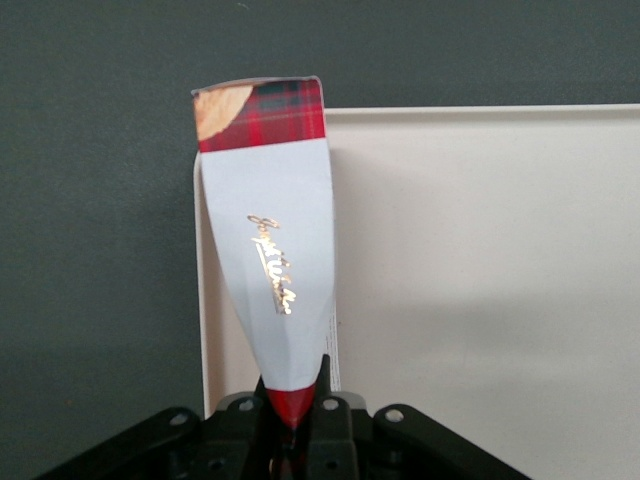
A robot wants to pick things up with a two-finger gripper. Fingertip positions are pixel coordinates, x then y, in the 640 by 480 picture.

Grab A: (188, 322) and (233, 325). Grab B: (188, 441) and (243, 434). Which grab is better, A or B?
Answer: A

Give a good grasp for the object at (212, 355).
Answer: [[175, 322], [243, 316]]

